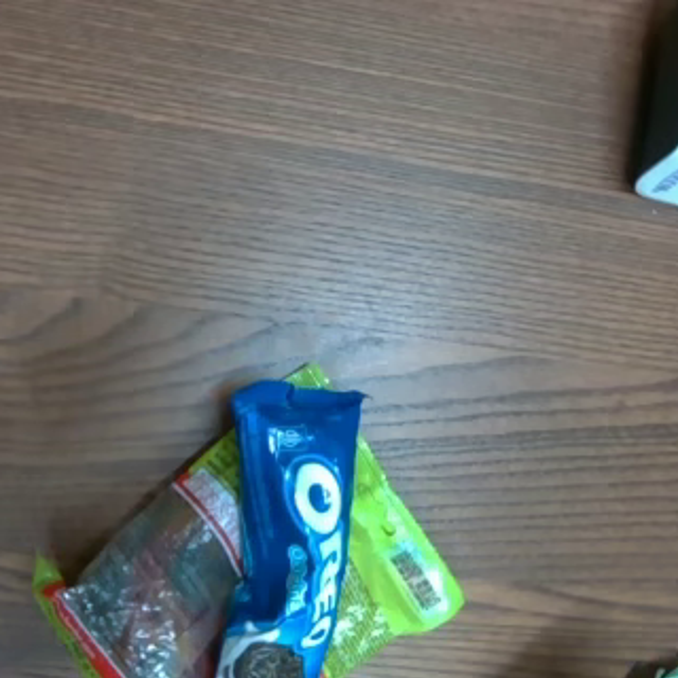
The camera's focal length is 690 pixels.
[INFO] gripper lateral delta to the blue wrapper: Left by 1.8 cm
[INFO] jaw tip to the green packet distance: 22.6 cm
[INFO] forward gap from the gripper tips along the gripper's pointing direction to the blue wrapper: 18.0 cm
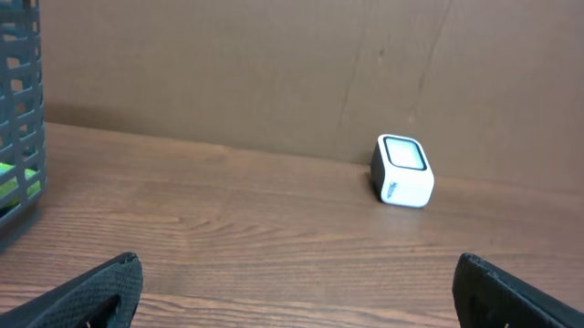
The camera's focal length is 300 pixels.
[INFO] gripper lateral delta to the basket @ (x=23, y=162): Left by 27.2 cm
[INFO] forward gap from the gripper tips along the gripper's pointing direction to the basket: 19.5 cm
